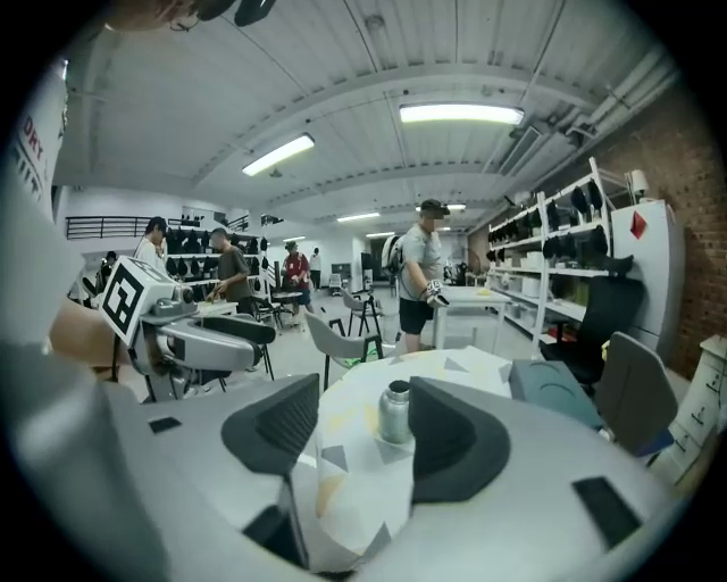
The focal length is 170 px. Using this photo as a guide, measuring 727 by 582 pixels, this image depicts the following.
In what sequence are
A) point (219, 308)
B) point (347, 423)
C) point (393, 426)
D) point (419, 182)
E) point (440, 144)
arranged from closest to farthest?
point (393, 426) < point (347, 423) < point (219, 308) < point (440, 144) < point (419, 182)

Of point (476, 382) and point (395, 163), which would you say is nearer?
point (476, 382)

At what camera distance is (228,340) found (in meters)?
0.121

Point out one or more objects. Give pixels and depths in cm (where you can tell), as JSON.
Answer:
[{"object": "shelves", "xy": [545, 268]}, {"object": "cup", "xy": [394, 413], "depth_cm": 24.1}]

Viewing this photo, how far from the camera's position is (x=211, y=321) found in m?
0.171

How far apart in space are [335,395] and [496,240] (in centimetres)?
406.9

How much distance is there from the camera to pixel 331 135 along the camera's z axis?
71.78 inches

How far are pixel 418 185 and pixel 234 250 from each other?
3751 millimetres

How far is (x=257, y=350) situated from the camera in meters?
0.133

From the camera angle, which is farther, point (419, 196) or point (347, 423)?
point (419, 196)

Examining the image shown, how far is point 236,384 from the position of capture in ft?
4.306

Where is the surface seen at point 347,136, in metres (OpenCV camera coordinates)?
(-0.272, -2.154, 1.879)

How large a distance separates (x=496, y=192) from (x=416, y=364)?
487.0cm

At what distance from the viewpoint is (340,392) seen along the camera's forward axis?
41.7 centimetres

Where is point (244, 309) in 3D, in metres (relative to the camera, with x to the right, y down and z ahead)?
(-1.391, 0.201, 1.705)

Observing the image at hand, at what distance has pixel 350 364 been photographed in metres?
1.052

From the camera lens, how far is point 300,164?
2.408m

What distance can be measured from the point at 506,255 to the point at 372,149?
309.7cm
